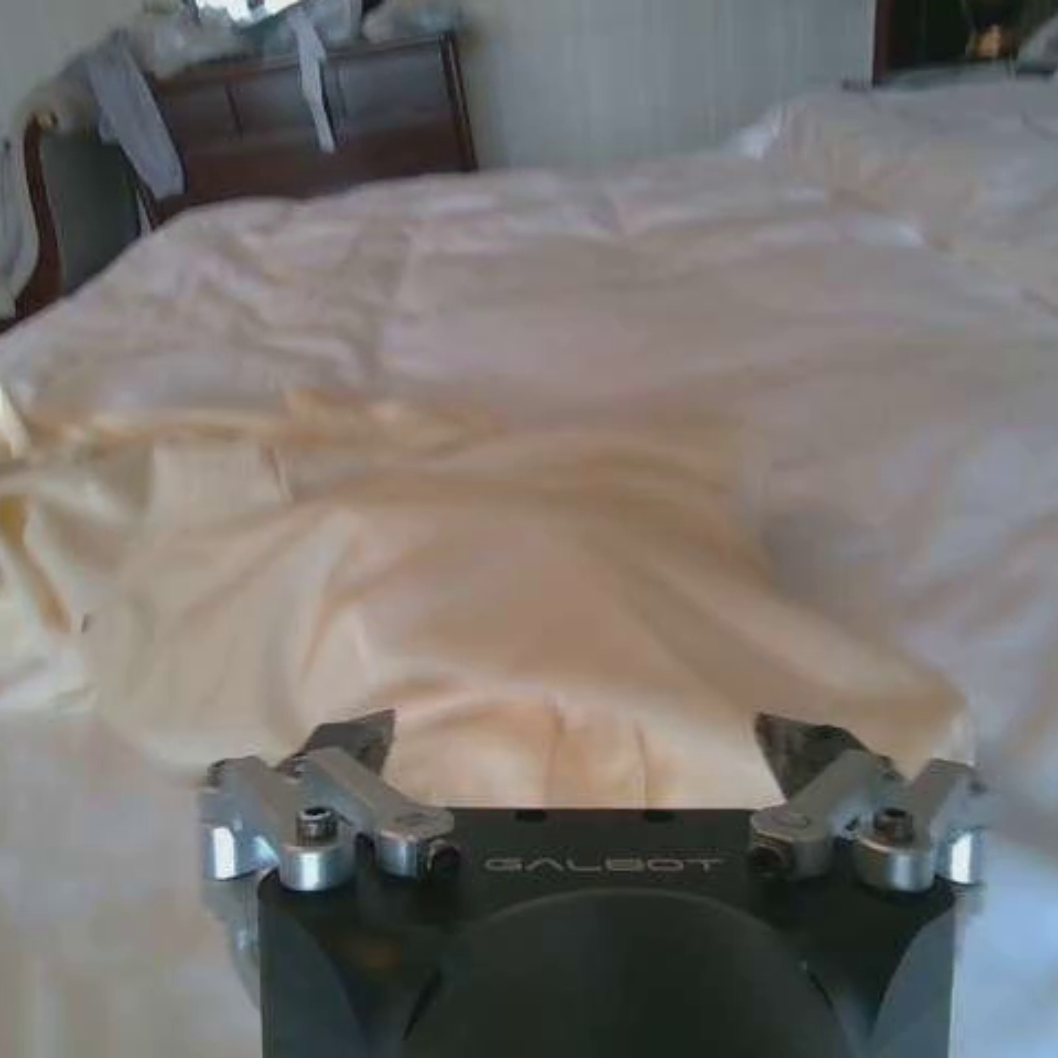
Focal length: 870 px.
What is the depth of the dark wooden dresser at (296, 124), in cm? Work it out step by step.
Real size ≈ 97.4 cm
Edge pixels: (177, 144), (464, 97)
Apparent size = sqrt((464 - 177)^2 + (144 - 97)^2) = 291 px
Depth = focal length * real size / apparent size = 870 * 97.4 / 291 = 291.2 cm
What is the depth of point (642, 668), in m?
0.283
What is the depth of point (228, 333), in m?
0.868
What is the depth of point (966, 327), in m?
0.616
